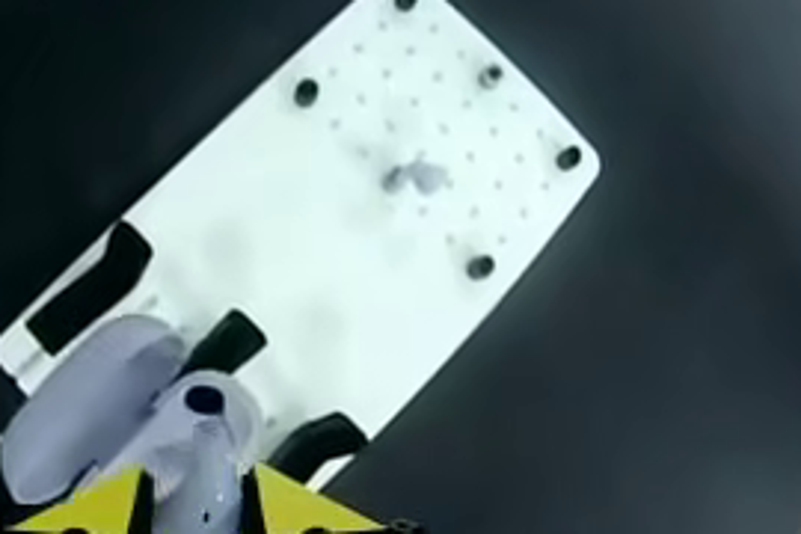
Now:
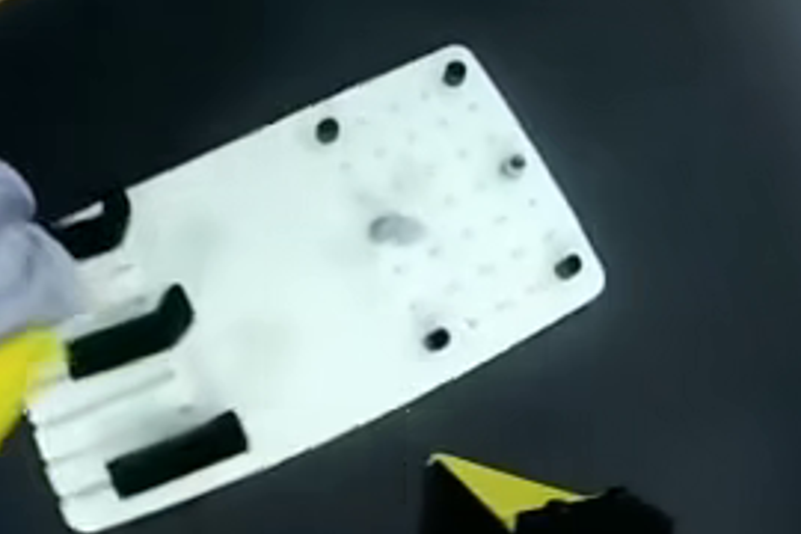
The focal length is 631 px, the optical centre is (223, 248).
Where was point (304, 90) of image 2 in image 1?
[263, 57]
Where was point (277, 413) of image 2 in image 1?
[355, 390]
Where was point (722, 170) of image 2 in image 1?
[664, 27]
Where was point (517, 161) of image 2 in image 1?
[493, 71]
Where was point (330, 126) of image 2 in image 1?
[308, 86]
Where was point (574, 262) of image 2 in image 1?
[573, 152]
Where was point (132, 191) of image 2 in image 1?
[132, 220]
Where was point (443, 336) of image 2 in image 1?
[487, 262]
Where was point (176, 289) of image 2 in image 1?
[235, 315]
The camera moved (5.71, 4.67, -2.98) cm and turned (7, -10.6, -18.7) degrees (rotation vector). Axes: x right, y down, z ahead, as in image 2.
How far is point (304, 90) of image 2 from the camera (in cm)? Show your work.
Same point in image 1: (263, 57)
Lens distortion: small
Without the rotation = (263, 57) rotated by (-7, 10.6, 18.7) degrees = (426, 174)
Disparity in x = 426 - 304 = 122 px
Pixels from centre = 426 - 223 = 203 px
Depth = (focal length * move right - pixels from centre * move ahead) / disparity = (631 * 5.71 - 203 * (-2.98)) / 122 = (3603.01 - (-604.94)) / 122 = 4207.95 / 122 = 34.5 cm
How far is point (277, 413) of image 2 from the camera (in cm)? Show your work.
Same point in image 1: (355, 390)
Lens distortion: small
Without the rotation = (355, 390) rotated by (-7, 10.6, 18.7) degrees = (417, 541)
Disparity in x = 417 - 277 = 140 px
Pixels from centre = 417 - 223 = 194 px
Depth = (focal length * move right - pixels from centre * move ahead) / disparity = (631 * 5.71 - 194 * (-2.98)) / 140 = (3603.01 - (-578.12)) / 140 = 4181.13 / 140 = 29.9 cm
